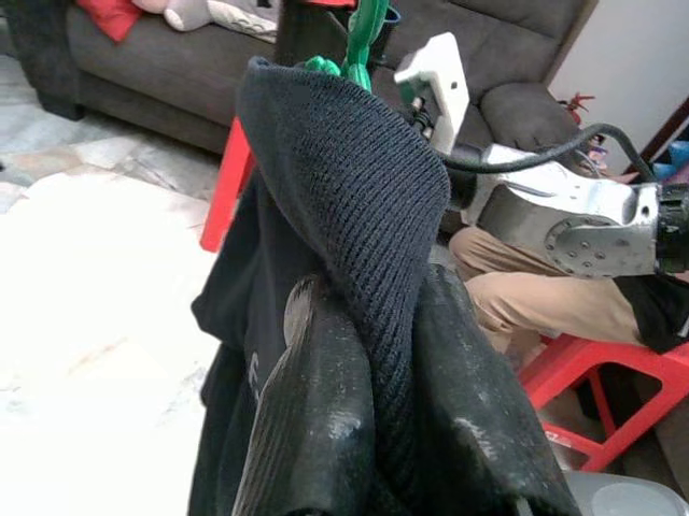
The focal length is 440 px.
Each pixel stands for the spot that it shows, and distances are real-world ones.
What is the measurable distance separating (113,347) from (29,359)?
147 millimetres

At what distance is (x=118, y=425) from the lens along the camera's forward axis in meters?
0.826

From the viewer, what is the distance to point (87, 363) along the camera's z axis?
2.894 ft

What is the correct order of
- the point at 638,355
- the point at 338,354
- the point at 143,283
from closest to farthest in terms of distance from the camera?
the point at 338,354 → the point at 638,355 → the point at 143,283

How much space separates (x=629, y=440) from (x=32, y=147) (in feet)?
5.563

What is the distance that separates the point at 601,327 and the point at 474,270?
0.946 ft

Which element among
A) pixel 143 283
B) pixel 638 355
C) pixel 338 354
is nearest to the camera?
pixel 338 354

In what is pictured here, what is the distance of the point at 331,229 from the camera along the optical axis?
0.071 meters

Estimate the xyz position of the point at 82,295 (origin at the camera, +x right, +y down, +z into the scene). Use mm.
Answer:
(-602, 84, 974)

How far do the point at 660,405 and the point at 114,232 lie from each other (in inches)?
52.25

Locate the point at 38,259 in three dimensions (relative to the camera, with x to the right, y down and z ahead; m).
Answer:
(-0.717, 0.003, 0.995)

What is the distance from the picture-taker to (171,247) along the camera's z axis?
1.153 metres

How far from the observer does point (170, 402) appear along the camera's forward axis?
885mm

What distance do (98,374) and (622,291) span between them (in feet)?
3.384

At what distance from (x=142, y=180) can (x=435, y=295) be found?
4.585ft

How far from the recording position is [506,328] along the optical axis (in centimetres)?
83.5

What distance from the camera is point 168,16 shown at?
1.204m

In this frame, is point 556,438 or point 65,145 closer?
point 556,438

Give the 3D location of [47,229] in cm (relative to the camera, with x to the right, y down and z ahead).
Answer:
(-73.8, -7.0, 105.7)

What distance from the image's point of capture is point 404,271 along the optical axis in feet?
0.220

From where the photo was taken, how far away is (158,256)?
1118 millimetres

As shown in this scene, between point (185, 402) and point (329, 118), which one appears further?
point (185, 402)

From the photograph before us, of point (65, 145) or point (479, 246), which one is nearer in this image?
point (479, 246)
